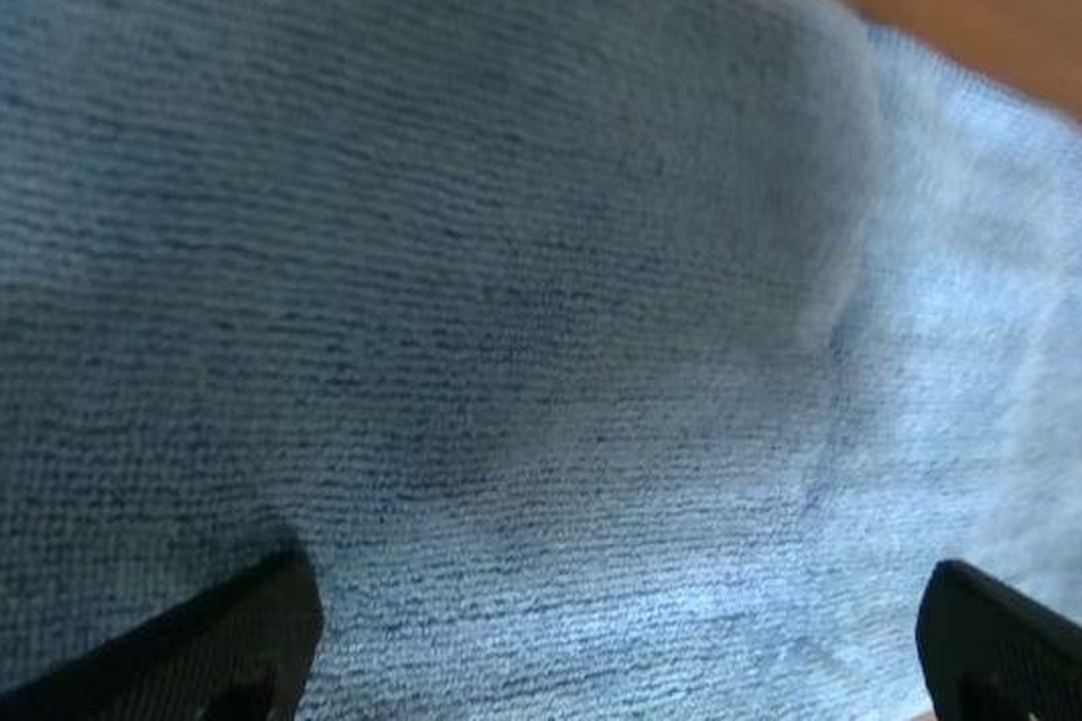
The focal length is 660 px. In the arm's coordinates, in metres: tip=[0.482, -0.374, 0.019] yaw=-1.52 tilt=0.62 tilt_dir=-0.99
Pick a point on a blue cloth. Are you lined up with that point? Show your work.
Blue cloth: at (601, 305)
Going straight down, the gripper lands at: (534, 531)
Offset right in the image: about 0.012 m
Offset up in the image: about 0.039 m
Image right, in the arm's axes = (cos(yaw), sin(yaw)) = (cos(-1.52), sin(-1.52)) = (0.051, -0.999)
Image up, in the arm's axes = (-sin(yaw), cos(yaw)) = (0.999, 0.051)
Move = offset right * image right + offset up * image up = 0.012 * (0.051, -0.999) + 0.039 * (0.999, 0.051) = (0.040, -0.010) m
New position = tip + move = (0.482, -0.374) + (0.040, -0.010) = (0.522, -0.384) m
Distance to move = sqrt(0.040^2 + (-0.010)^2) = 0.041 m
Lined up (within 0.02 m)? 0.041 >= 0.02, so no
